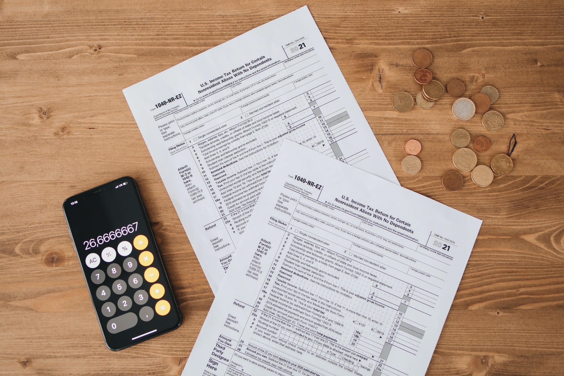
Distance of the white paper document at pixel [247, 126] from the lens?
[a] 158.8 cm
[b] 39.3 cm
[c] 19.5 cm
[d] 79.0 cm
[b]
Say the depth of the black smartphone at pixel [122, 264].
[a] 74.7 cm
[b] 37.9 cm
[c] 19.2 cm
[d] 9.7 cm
[b]
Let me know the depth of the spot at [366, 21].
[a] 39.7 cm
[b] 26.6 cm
[a]
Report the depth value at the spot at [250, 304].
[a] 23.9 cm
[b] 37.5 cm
[b]
